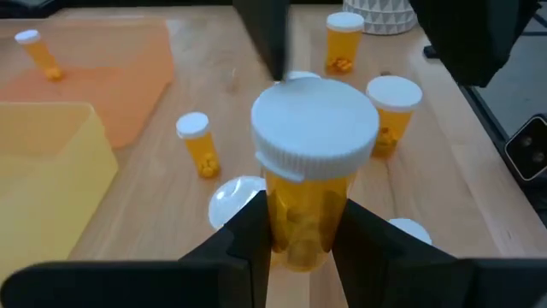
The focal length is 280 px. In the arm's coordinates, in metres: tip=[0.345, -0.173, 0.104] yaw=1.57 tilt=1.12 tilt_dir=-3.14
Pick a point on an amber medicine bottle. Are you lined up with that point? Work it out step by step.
Amber medicine bottle: pixel (309, 171)
Going straight down, the gripper lands at: (301, 204)
Error right in the image ≈ -0.002 m
Error up in the image ≈ -0.026 m (as if seen from straight overhead; perspective puts the point's pixel above the landing spot)
Image right, in the arm's axes = (cos(yaw), sin(yaw)) = (cos(1.57), sin(1.57)) = (0.001, 1.000)
Image up, in the arm's axes = (-sin(yaw), cos(yaw)) = (-1.000, 0.001)
Move = error right × image right + error up × image up = -0.002 × (0.001, 1.000) + (-0.026) × (-1.000, 0.001) = (0.026, -0.002) m
Goal = tip + move = (0.345, -0.173) + (0.026, -0.002) = (0.371, -0.175) m
Length of the move = √(0.026² + (-0.002)²) = 0.026 m
Lined up (within 0.02 m)? 0.026 ≥ 0.02, so no
